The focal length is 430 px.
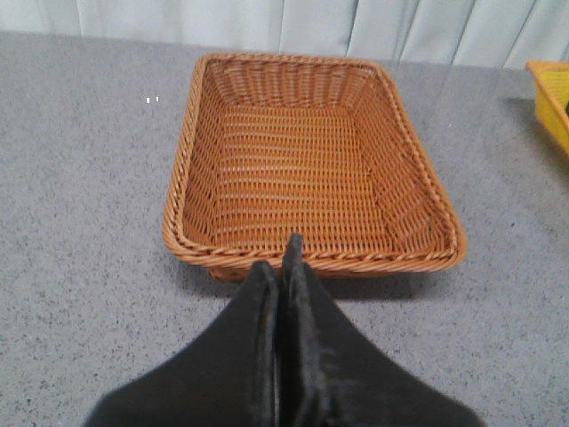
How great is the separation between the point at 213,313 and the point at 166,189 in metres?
0.158

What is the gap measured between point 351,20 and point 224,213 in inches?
17.28

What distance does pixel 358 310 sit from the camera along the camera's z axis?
0.373 metres

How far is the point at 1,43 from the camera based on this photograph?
0.665m

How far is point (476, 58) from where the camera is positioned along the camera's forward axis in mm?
762

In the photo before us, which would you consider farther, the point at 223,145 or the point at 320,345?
the point at 223,145

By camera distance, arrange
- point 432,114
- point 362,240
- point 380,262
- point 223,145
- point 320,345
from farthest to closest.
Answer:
point 432,114
point 223,145
point 362,240
point 380,262
point 320,345

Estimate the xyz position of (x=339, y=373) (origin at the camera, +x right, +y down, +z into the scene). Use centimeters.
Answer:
(0.8, 2.6, 6.3)

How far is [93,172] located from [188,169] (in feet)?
0.468

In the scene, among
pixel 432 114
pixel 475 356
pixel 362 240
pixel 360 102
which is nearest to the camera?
pixel 475 356

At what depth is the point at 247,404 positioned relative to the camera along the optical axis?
2.13 inches

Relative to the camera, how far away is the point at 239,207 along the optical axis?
0.433 metres

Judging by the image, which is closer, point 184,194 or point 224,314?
point 224,314

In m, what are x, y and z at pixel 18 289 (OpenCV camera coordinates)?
(-0.217, 0.078, 0.358)

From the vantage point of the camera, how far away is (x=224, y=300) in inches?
14.47

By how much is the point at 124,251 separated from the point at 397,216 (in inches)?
10.14

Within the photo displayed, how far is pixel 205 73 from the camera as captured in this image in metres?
0.530

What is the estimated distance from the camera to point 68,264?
1.248ft

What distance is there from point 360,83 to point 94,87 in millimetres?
357

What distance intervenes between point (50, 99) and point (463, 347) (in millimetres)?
550

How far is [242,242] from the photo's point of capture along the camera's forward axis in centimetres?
39.9

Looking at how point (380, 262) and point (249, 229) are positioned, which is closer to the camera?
point (380, 262)

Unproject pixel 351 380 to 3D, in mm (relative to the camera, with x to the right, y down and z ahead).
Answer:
(9, 26, 62)
